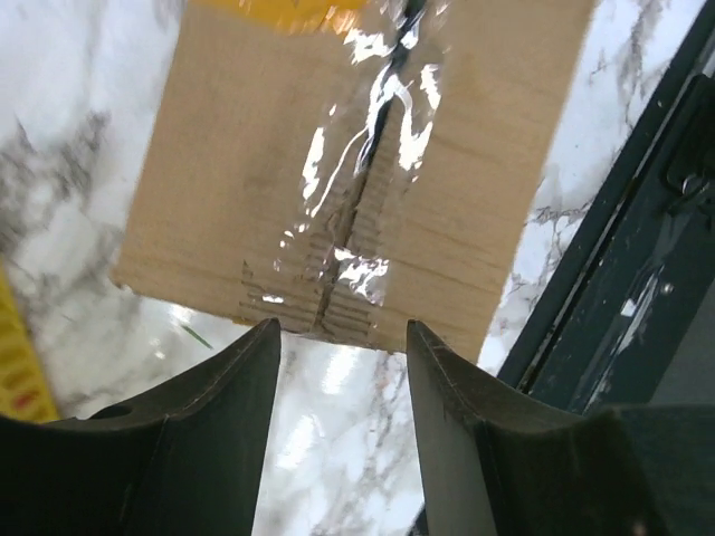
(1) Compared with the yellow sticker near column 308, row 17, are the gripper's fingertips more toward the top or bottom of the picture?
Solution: bottom
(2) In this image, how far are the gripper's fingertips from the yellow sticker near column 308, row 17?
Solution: around 0.116m
